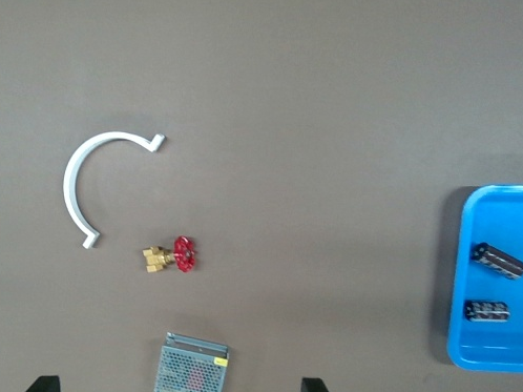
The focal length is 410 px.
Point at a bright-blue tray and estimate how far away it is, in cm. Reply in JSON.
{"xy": [500, 214], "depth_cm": 57.2}
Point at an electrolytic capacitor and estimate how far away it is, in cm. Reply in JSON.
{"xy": [477, 310], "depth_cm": 57.6}
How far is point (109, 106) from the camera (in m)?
0.59
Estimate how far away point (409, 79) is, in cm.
55.6
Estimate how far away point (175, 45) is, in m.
0.57
